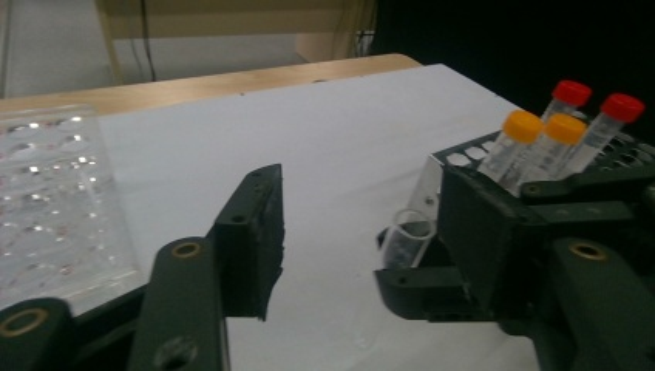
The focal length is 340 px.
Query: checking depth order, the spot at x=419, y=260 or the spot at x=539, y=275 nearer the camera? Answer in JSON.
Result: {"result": "spot at x=539, y=275"}
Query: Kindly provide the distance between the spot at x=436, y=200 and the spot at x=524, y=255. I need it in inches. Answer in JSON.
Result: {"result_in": 7.7}
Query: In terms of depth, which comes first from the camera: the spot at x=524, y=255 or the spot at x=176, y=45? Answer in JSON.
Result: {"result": "spot at x=524, y=255"}
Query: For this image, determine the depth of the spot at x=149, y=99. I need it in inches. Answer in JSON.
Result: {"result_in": 16.4}
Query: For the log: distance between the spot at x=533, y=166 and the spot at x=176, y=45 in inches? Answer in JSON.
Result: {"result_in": 90.6}
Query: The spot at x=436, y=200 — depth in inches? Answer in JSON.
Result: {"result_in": 10.3}
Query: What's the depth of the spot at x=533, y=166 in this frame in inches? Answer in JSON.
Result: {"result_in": 8.9}
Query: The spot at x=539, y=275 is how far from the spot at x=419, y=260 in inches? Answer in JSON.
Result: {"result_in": 3.1}
